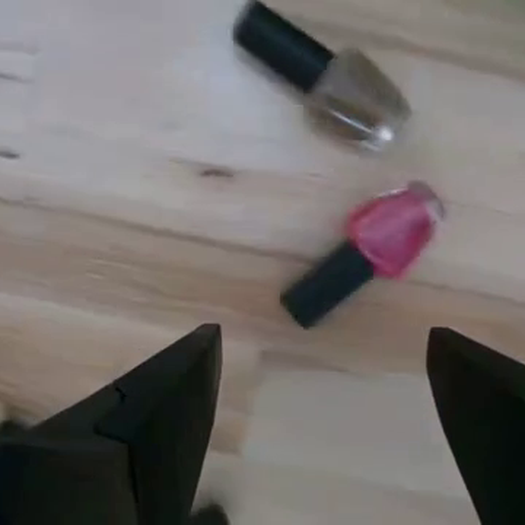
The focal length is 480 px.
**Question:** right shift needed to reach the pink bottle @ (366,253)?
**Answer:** yes

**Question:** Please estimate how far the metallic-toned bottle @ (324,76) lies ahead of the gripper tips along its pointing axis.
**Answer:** 6.4 cm

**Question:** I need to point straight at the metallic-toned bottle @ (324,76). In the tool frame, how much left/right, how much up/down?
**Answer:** right: 0.3 cm; up: 5.9 cm

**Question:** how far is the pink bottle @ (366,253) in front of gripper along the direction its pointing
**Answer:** 4.9 cm

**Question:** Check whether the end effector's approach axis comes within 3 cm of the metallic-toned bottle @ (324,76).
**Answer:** no

